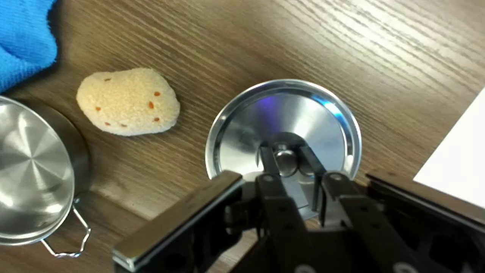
To hide the tan potato-like toy, which half of the photo should you cover, the right or left? left
If a robot wrongly reported which side of the tan potato-like toy the lid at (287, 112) is on, what did it report, right or left? left
If the camera pans right, does the blue cloth at (27, 42) leave the frame later or earlier than whatever is at the centre right now? earlier
